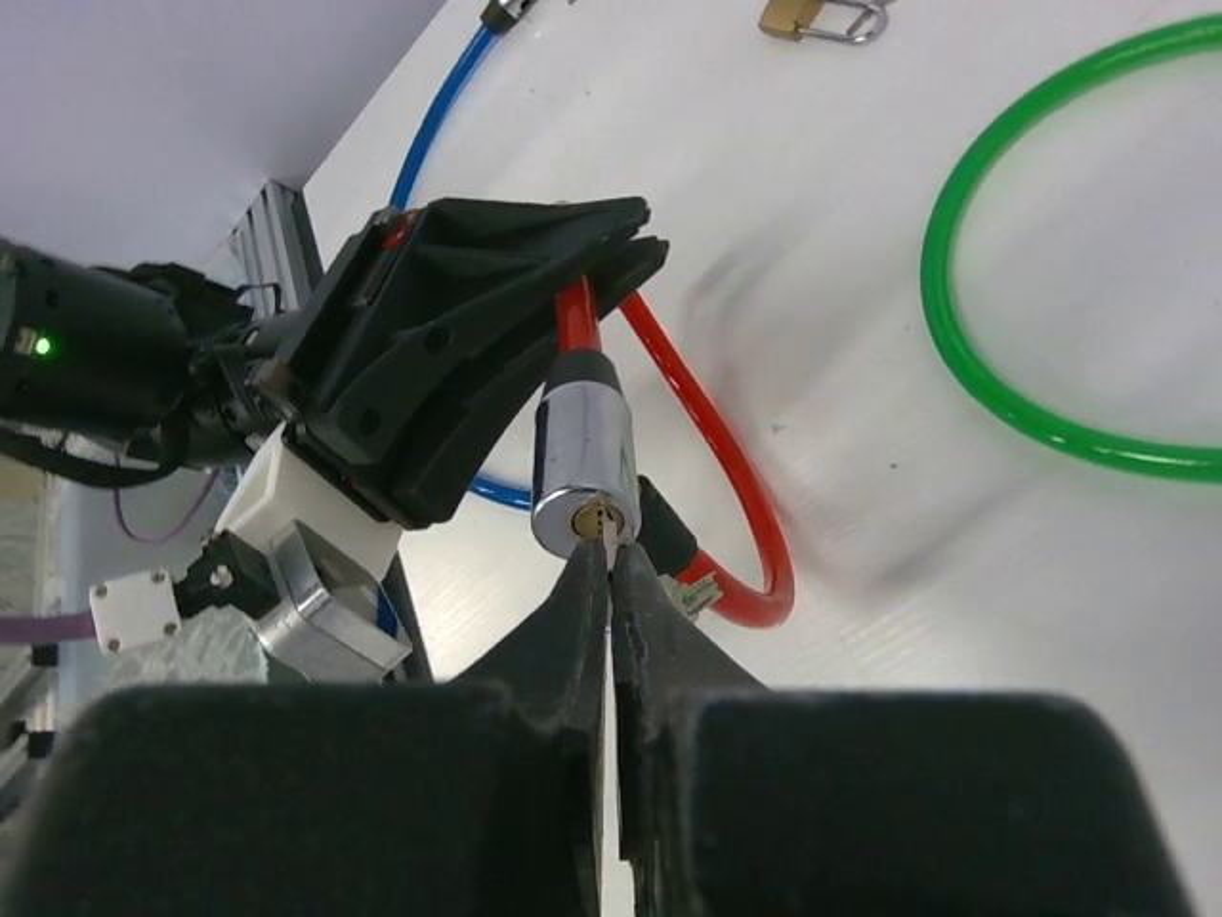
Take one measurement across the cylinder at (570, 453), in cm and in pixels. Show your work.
Real size ≈ 2.2 cm
Edges: (535, 453), (632, 453)
Size in the image = 632 - 535 = 97 px
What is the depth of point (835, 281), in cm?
36.8
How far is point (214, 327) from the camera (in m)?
0.313
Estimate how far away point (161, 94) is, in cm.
71.4
